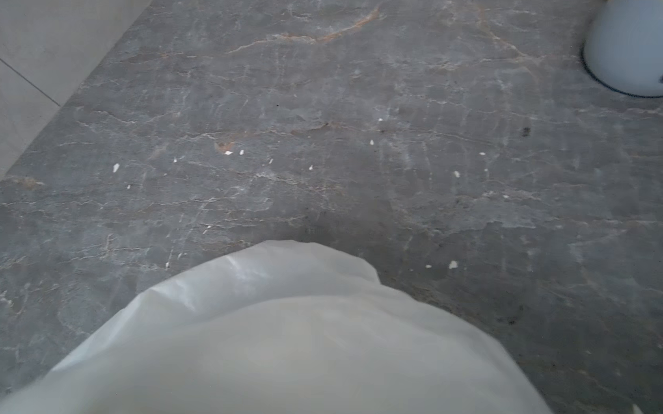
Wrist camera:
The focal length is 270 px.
What's the distance between the spot at 517,104 and the spot at 89,288 (centimetres)? 40.0 cm
What's the distance between the spot at 18,87 and the spot at 576,215 (centimetres)? 63.8 cm
What's the distance between the spot at 108,297 and the spot at 422,34 (centimetres)? 37.9 cm
Tell me which of the spot at 517,104 and the spot at 18,87 sits nearer to the lens. the spot at 517,104
The spot at 422,34 — depth (centimetres)? 28.8 cm
Guess how far the spot at 600,128 is from the lens. In centimetres, please. 22.5 cm
